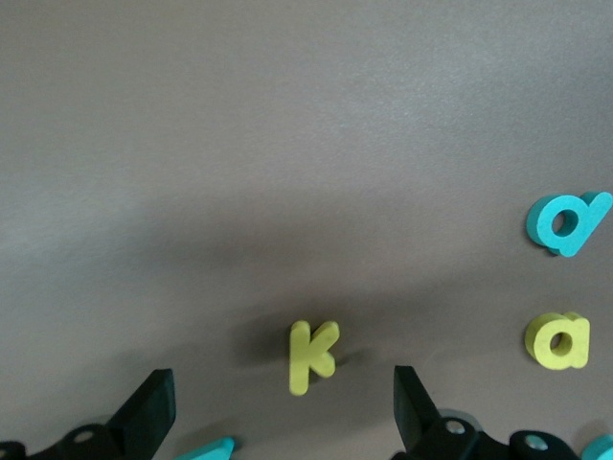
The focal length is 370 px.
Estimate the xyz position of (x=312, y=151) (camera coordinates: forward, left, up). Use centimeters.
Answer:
(16.0, -0.1, 3.6)

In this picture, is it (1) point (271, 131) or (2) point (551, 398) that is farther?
(2) point (551, 398)

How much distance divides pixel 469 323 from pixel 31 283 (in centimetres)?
20.4

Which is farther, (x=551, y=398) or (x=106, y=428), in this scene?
(x=551, y=398)

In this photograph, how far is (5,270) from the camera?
0.17 metres

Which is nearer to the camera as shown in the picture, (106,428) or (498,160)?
(106,428)

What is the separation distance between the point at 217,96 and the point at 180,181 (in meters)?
0.04

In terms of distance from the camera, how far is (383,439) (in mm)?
183

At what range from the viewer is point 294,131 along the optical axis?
0.16 metres

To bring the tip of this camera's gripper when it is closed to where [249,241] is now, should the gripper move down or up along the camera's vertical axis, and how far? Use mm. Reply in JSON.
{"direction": "up", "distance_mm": 59}

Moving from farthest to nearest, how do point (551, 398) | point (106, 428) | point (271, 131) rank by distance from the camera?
point (551, 398)
point (271, 131)
point (106, 428)

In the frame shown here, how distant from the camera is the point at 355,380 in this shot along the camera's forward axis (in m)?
0.18

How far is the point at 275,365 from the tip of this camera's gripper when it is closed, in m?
0.01

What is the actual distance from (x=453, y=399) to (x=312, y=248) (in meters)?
0.10

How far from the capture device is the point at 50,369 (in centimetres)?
17.6

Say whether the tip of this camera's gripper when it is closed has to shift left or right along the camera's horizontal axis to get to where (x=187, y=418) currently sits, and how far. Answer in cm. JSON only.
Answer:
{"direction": "left", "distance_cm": 5.0}

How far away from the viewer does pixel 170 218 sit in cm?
16.5

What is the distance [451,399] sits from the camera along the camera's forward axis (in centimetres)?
18.0

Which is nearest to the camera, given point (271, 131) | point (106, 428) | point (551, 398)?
point (106, 428)

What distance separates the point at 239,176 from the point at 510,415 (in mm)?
174

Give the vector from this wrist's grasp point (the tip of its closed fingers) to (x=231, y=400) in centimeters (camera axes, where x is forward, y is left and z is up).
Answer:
(1.5, 2.8, -1.8)

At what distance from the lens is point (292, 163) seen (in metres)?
0.16

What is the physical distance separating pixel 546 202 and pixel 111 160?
191 millimetres

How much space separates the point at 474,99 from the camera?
15.7 centimetres

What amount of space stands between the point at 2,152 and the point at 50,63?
44 millimetres

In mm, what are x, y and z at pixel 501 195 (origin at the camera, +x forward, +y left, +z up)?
(164, -85, 17)

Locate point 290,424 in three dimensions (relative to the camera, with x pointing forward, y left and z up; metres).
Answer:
(0.181, 0.009, -0.093)
